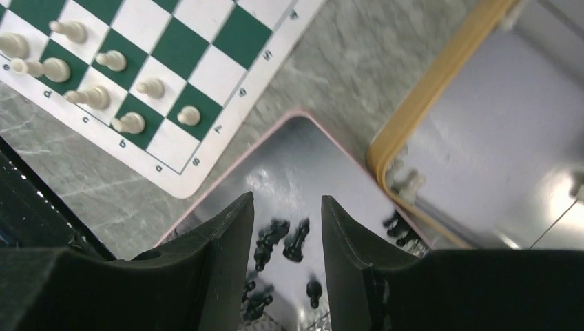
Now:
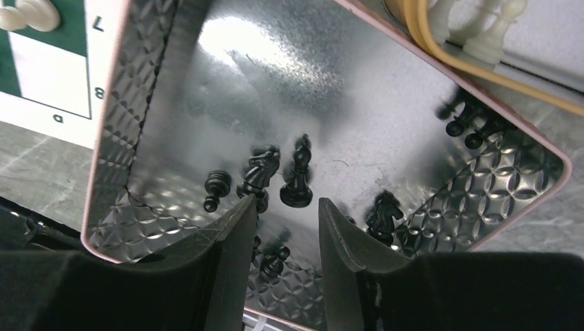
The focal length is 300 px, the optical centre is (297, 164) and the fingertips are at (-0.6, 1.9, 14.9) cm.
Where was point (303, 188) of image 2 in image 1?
[299, 250]
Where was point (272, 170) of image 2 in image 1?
[283, 234]
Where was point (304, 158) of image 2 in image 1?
[305, 231]
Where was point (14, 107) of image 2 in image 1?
[135, 154]
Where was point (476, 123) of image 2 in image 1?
[403, 234]
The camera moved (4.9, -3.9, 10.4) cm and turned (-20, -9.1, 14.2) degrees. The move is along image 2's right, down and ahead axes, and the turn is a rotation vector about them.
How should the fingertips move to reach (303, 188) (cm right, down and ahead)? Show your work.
In image 1: (299, 250)
Lens distortion: small
Corrected for the turn = (299, 250) rotated by (20, 9.1, -14.2) degrees = (354, 135)
Shift in y = 135 - 188 = -53 px
Pixels from centre = 135 - 164 = -29 px
Depth = (focal length * move down - pixels from centre * move ahead) / shift = (300 * (-3.9) - (-29) * 10.4) / (-53) = (-1170 - (-301.6)) / (-53) = -868.4 / (-53) = 16.4 cm
Right of the camera = (x - centre x) * depth / focal length = (303 - 297) * 16.4 / 300 = 0.3 cm
Down from the camera = (y - centre y) * depth / focal length = (188 - 164) * 16.4 / 300 = 1.3 cm
From the fingertips = (right, down, depth) - fingertips = (0.3, 1.3, 16.4) - (-0.6, 1.9, 14.9) = (0.9, -0.6, 1.5) cm
Would closing now pinch that exact spot? maybe
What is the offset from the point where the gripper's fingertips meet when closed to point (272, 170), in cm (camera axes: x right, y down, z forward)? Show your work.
In image 1: (283, 234)
Lens distortion: small
Corrected for the turn = (283, 234) rotated by (20, 9.1, -14.2) degrees = (335, 124)
Shift in x = 335 - 272 = 63 px
Pixels from centre = 335 - 297 = 38 px
Depth = (focal length * move right - pixels from centre * move ahead) / shift = (300 * 4.9 - 38 * 10.4) / 63 = (1470 - 395.2) / 63 = 1074.8 / 63 = 17.1 cm
Right of the camera = (x - centre x) * depth / focal length = (272 - 297) * 17.1 / 300 = -1.4 cm
Down from the camera = (y - centre y) * depth / focal length = (170 - 164) * 17.1 / 300 = 0.3 cm
From the fingertips = (right, down, depth) - fingertips = (-1.4, 0.3, 17.1) - (-0.6, 1.9, 14.9) = (-0.8, -1.6, 2.2) cm
Would closing now pinch that exact spot? no
